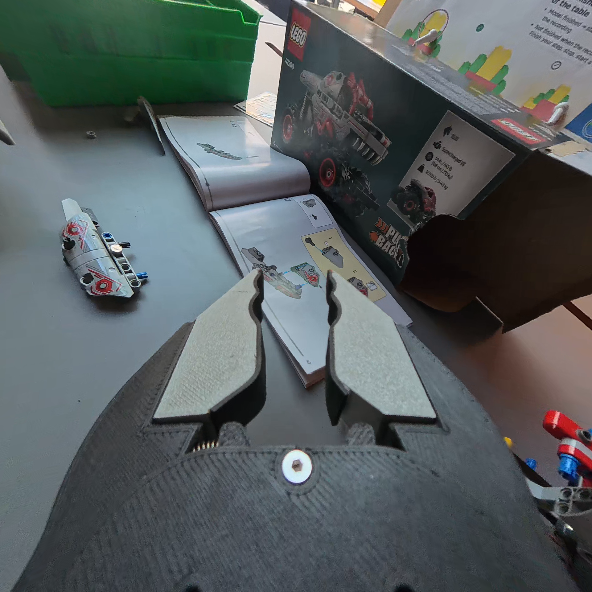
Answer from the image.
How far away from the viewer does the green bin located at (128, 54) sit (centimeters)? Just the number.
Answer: 28.9
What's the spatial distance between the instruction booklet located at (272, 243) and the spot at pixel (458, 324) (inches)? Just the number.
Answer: 8.1
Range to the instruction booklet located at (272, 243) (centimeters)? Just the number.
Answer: 24.4
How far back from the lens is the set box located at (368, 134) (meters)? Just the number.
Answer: 0.221
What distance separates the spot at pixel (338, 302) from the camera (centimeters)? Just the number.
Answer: 10.5
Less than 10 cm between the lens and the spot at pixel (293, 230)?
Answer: no
